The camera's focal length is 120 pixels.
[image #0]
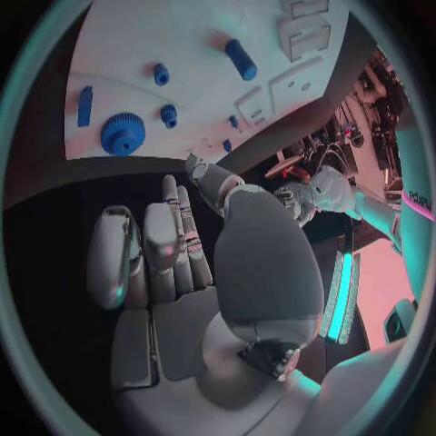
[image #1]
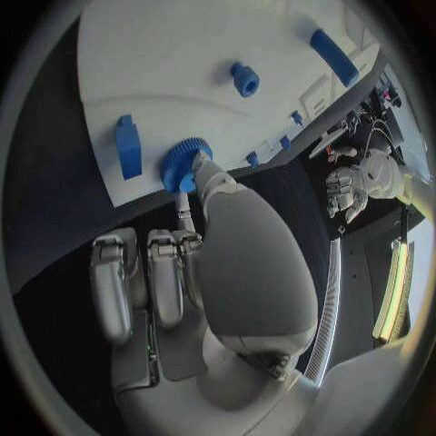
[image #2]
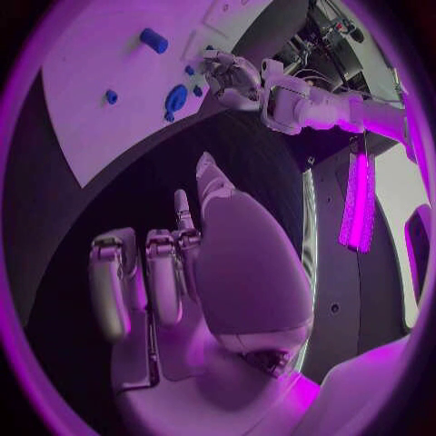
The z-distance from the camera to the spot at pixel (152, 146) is 324 millimeters.
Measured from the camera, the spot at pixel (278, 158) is 1602 millimeters away.
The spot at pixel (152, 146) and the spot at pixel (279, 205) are 1341 millimeters apart.
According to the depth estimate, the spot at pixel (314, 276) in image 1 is 1084 millimeters from the camera.
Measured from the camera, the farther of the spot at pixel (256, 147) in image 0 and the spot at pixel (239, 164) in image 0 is the spot at pixel (239, 164) in image 0.
